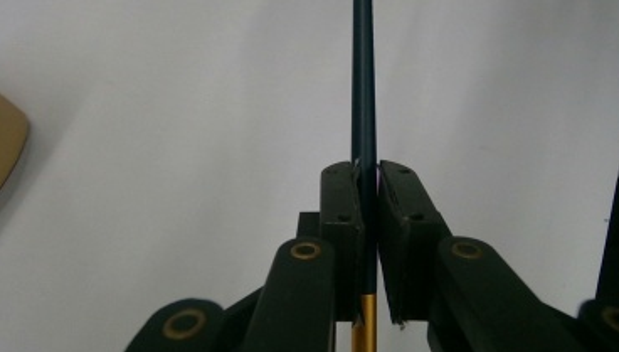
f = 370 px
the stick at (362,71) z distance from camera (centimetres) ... 8.9
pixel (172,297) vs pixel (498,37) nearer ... pixel (172,297)
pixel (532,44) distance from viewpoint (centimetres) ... 20.9
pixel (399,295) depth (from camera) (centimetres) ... 7.7
